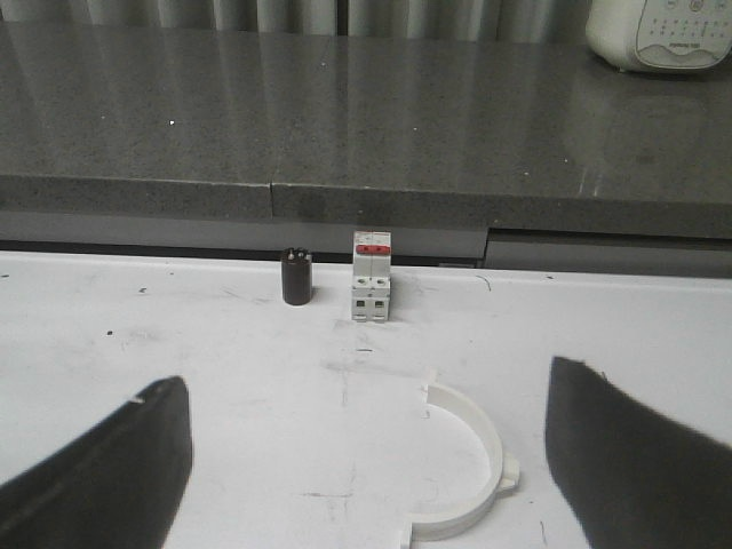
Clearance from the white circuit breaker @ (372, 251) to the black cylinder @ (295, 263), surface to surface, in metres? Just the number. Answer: 0.041
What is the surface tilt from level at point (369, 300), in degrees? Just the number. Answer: 88
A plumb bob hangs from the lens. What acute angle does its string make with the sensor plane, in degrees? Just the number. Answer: 36
